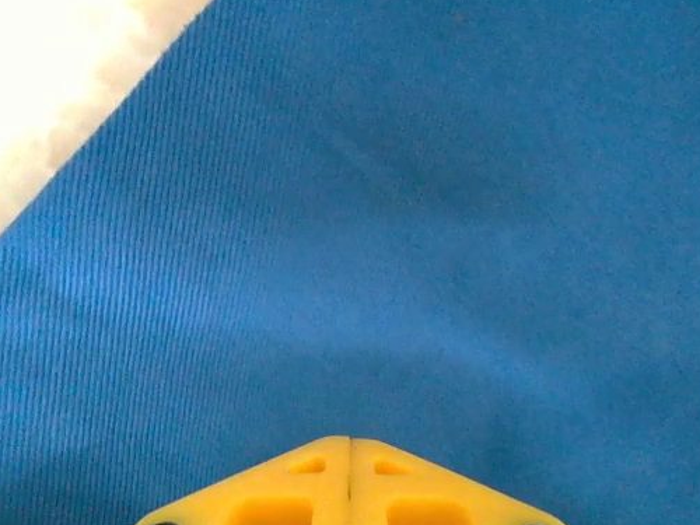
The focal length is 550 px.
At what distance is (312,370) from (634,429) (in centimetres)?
10.5

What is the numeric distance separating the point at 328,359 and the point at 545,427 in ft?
0.236

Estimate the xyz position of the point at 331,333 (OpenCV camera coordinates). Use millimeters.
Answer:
(-5, 18, 140)

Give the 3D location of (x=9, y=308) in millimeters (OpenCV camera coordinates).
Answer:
(-74, 10, 118)

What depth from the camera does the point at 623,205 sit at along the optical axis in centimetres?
14.8

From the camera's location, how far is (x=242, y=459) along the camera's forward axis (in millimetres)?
143

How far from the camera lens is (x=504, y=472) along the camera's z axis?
166mm

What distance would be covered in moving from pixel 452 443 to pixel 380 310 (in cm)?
4.9

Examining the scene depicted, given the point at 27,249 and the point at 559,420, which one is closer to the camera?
the point at 27,249

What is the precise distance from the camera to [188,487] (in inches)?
5.54

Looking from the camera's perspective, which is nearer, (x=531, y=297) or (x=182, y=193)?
(x=182, y=193)

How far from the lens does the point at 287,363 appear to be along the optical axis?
5.52 inches

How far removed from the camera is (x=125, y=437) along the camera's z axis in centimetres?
13.5

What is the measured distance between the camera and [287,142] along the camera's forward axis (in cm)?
12.5

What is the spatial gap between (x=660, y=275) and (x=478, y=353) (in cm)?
5.7

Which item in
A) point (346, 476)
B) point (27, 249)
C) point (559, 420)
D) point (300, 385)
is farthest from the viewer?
point (559, 420)

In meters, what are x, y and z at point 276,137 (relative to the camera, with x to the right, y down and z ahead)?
(-0.017, -0.028, 0.125)

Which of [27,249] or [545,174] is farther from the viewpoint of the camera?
[545,174]

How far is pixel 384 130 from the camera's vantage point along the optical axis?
0.436ft

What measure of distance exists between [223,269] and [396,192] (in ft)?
0.150

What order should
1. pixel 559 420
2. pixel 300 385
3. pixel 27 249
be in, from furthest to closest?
pixel 559 420, pixel 300 385, pixel 27 249

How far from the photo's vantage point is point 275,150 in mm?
124

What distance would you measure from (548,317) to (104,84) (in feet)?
0.433
